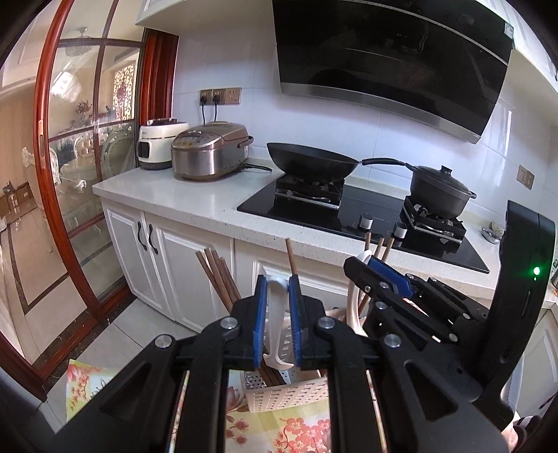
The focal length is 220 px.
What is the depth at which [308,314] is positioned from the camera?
0.09 meters

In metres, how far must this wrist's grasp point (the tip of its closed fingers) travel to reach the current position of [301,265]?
0.40

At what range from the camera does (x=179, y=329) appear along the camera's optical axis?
101.0 cm

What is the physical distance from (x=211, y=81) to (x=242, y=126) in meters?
0.42

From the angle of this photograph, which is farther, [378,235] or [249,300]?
[378,235]

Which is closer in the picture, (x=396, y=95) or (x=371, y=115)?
(x=396, y=95)

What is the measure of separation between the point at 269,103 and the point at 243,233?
2.361ft

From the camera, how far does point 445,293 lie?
5.10 inches

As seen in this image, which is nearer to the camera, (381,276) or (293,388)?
(381,276)

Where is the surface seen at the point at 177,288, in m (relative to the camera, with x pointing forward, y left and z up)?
(0.799, 0.418, -0.246)

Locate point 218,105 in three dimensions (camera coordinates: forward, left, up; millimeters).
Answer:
(965, 315, 653)

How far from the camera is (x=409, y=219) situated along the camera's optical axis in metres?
0.62

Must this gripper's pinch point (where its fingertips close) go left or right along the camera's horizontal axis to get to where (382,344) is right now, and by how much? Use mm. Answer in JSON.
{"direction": "right", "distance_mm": 39}

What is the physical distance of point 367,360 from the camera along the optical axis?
0.209 feet

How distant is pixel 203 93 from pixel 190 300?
104.7 cm

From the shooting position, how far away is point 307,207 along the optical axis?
0.62m

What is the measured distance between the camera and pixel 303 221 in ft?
1.80

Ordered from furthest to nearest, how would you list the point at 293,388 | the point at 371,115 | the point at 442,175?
the point at 371,115, the point at 442,175, the point at 293,388

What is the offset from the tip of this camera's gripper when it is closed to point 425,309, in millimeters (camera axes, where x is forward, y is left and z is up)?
(2, -118, -30)

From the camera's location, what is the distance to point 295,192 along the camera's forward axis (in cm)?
67.4

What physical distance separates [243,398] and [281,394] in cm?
12.4

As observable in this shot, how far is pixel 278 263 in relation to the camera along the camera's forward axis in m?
0.55

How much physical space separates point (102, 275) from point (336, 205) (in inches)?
53.76

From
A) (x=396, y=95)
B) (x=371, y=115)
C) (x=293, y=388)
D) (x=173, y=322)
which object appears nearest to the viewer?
(x=293, y=388)

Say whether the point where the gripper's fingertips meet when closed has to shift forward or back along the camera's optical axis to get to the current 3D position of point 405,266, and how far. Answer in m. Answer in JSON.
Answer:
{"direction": "forward", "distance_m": 0.287}

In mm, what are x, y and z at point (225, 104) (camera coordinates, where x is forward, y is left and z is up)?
(951, 272, 646)

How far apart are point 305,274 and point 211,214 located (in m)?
0.29
